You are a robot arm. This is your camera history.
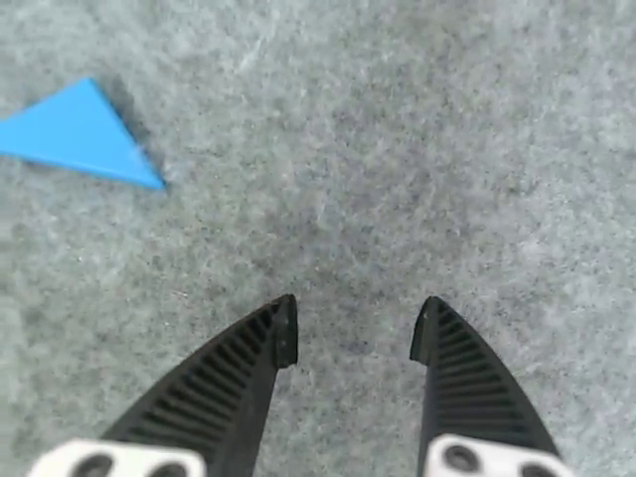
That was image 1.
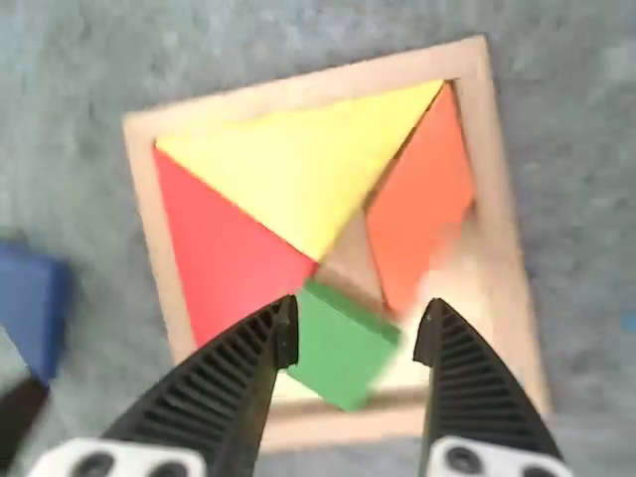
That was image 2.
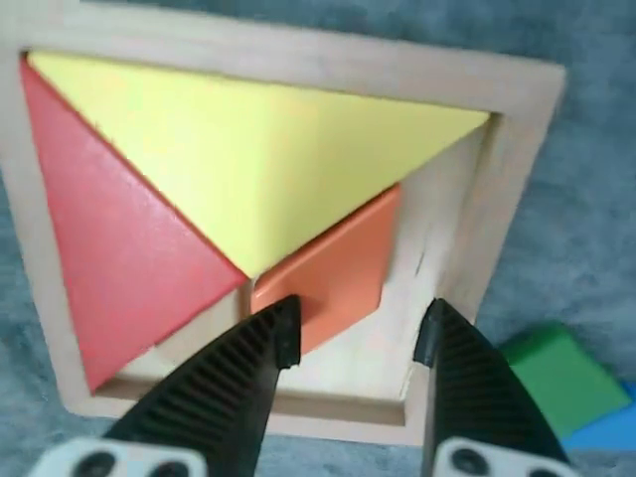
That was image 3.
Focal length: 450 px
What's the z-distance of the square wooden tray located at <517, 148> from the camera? 10.7 cm
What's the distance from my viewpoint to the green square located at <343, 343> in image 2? 14.6 cm
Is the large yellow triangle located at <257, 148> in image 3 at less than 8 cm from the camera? Nope
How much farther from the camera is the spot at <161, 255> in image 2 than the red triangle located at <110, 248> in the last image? 4.0 cm
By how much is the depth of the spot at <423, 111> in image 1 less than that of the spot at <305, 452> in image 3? 3.0 cm
